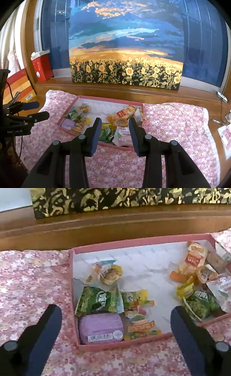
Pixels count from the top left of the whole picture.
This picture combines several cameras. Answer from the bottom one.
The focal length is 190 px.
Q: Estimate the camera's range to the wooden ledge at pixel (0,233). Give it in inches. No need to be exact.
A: 11 in.
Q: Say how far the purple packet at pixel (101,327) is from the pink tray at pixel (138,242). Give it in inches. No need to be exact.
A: 7 in.
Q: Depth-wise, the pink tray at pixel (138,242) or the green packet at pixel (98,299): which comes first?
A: The green packet.
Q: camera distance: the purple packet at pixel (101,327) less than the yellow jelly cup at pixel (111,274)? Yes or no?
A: Yes.
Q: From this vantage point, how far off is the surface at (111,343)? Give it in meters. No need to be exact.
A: 0.23 m.
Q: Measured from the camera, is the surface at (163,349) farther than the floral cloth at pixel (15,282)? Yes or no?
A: No.
